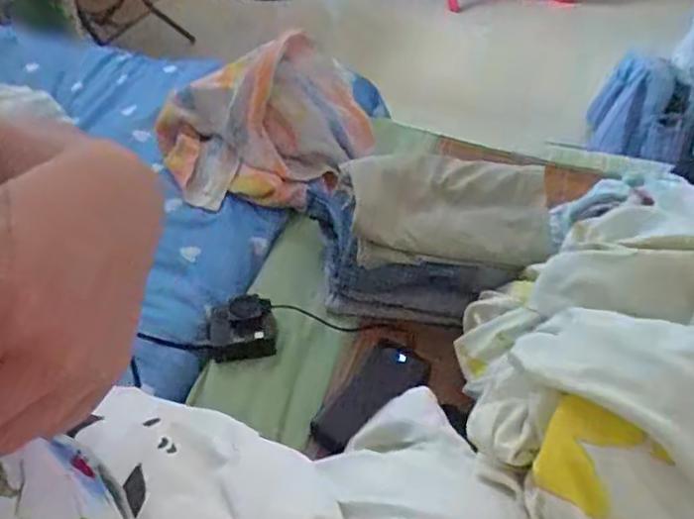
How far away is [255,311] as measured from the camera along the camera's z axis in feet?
2.592

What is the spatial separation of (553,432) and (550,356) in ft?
0.203

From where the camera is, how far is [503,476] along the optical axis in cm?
46.0

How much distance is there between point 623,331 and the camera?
468 millimetres

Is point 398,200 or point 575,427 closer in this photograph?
point 575,427

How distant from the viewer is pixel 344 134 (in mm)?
981

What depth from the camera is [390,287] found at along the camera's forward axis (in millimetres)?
804

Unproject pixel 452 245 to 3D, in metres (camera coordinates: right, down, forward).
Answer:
(0.129, -0.018, 0.770)

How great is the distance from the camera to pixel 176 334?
2.600 feet

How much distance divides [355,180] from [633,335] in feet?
1.540

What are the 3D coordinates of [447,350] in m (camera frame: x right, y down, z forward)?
(0.121, 0.109, 0.753)

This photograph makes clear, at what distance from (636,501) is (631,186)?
616 millimetres

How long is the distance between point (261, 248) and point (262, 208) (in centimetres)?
7.5

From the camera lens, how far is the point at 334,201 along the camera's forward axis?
87.6 centimetres

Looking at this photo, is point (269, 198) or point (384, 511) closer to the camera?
point (384, 511)

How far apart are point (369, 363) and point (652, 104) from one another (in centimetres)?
156.4

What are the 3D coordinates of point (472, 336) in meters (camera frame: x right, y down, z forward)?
(0.140, 0.086, 0.699)

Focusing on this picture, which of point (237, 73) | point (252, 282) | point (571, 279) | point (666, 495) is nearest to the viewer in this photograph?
point (666, 495)

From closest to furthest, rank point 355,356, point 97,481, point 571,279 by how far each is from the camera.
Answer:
point 97,481 < point 571,279 < point 355,356

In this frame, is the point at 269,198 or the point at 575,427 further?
the point at 269,198

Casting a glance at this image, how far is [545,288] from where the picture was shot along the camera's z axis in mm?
667

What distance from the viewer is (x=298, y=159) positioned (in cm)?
100.6

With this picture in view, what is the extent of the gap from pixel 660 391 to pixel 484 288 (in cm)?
35.7
